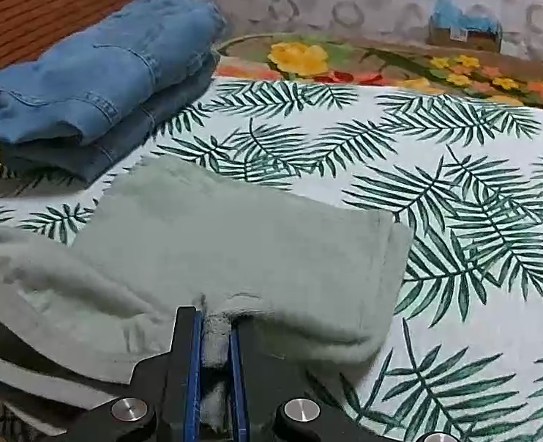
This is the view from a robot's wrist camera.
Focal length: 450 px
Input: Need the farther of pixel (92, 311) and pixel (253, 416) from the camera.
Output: pixel (92, 311)
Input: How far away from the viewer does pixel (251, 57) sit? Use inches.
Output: 55.5 inches
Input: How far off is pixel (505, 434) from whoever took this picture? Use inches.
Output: 8.1 inches
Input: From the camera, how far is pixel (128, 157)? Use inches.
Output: 18.3 inches
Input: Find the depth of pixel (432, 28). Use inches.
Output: 76.3 inches
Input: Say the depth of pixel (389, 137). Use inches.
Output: 17.5 inches
